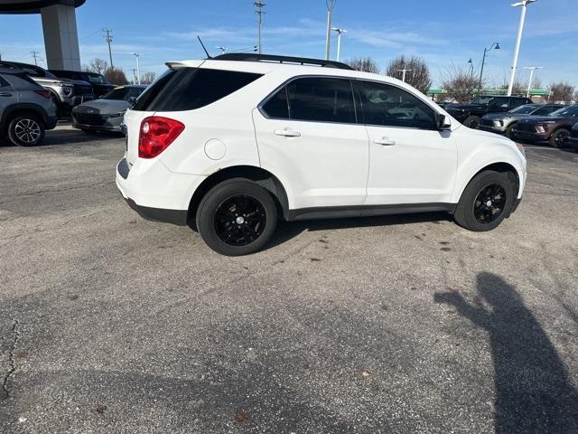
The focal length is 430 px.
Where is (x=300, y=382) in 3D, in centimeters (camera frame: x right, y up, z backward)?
(7, -98, -254)

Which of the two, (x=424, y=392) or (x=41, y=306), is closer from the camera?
(x=424, y=392)

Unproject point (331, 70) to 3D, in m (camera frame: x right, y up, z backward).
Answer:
(0.44, 1.48, -4.36)

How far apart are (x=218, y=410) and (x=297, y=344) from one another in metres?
0.77

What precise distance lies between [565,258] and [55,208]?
247 inches

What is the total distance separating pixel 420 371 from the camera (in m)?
2.69

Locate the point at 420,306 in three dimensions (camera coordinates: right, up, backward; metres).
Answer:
(1.07, -0.72, -3.49)

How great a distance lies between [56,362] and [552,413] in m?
2.89

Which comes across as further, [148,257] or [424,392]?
[148,257]

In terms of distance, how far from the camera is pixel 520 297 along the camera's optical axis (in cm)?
370

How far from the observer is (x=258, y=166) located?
4000 millimetres

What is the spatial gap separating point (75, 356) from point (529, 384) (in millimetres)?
2788

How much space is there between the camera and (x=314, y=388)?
2.50m

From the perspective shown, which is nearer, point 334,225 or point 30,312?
point 30,312

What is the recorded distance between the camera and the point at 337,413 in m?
2.32

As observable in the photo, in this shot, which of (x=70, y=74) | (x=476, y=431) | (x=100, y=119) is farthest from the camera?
(x=70, y=74)

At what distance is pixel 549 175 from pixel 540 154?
15.2ft

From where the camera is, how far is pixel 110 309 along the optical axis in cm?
324

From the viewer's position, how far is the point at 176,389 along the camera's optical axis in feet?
8.04

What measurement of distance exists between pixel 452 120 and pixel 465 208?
1.09 meters

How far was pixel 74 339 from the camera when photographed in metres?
2.85

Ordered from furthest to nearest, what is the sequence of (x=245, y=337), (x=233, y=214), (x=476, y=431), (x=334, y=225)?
(x=334, y=225) > (x=233, y=214) > (x=245, y=337) > (x=476, y=431)

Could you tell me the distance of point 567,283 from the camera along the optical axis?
404cm
